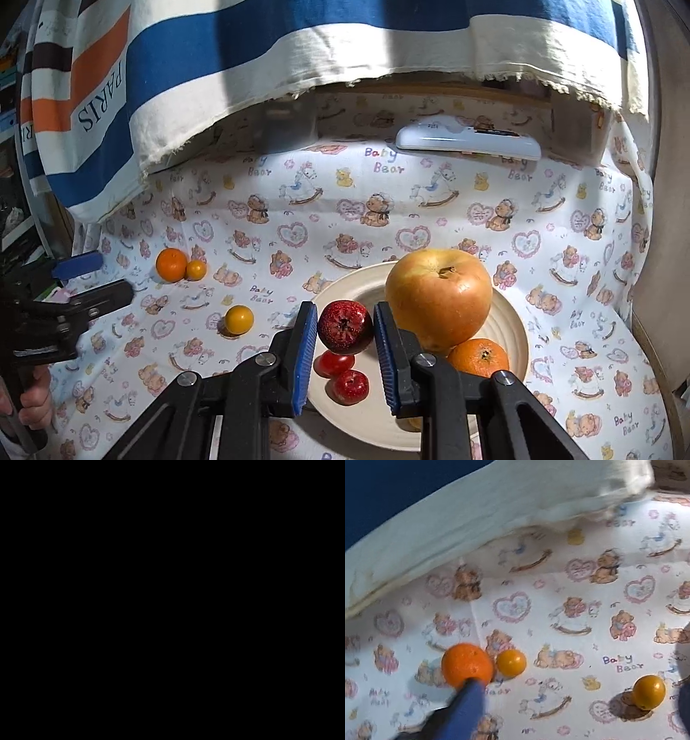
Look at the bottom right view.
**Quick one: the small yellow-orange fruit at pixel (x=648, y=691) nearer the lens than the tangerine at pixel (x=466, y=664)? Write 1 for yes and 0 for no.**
1

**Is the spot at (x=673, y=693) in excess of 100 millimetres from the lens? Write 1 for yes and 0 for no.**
1

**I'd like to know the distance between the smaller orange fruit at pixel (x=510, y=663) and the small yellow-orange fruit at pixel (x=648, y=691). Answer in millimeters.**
around 130 millimetres

